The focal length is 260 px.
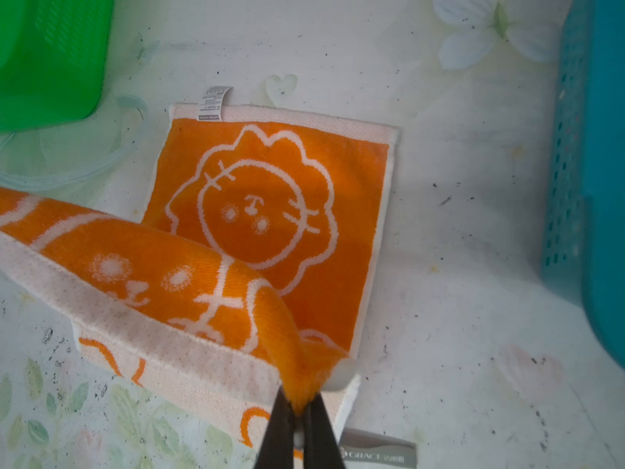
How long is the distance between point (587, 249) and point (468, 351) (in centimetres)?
11.8

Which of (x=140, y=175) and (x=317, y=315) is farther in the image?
(x=140, y=175)

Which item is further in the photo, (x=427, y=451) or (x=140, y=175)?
(x=140, y=175)

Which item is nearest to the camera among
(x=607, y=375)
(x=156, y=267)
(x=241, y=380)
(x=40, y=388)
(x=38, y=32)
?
(x=241, y=380)

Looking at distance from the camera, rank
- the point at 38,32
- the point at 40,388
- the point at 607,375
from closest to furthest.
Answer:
the point at 607,375
the point at 38,32
the point at 40,388

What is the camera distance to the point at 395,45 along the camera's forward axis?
0.800 feet

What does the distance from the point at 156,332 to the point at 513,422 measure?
22.9 cm

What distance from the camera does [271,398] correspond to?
9.3 centimetres

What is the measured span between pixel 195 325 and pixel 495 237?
0.208 metres

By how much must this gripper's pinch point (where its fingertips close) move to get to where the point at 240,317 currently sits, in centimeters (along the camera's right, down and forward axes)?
(-2.7, -2.0, 2.6)

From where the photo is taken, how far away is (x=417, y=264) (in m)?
0.208

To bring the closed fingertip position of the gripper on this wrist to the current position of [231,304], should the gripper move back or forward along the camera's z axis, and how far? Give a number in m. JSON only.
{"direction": "forward", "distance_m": 0.031}

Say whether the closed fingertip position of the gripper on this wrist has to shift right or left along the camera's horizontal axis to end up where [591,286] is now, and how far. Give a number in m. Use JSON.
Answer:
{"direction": "right", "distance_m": 0.103}

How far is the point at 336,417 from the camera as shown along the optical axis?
0.136 m

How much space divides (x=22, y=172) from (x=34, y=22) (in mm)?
193

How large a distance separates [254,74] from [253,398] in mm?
278

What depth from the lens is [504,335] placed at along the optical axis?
18.7 cm

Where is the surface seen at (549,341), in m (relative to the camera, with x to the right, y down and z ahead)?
(0.159, 0.067, 0.182)

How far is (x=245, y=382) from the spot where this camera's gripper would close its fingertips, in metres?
0.022

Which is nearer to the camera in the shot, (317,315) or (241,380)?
(241,380)

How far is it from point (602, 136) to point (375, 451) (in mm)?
213

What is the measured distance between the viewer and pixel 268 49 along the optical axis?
0.898 feet

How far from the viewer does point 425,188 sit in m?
0.217

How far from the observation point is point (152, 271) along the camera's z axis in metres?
0.135

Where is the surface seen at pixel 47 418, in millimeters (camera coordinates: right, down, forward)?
(-289, 187, 259)

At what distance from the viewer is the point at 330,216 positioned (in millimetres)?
227

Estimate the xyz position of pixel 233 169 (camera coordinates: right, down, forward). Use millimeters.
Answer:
(-78, -58, 256)
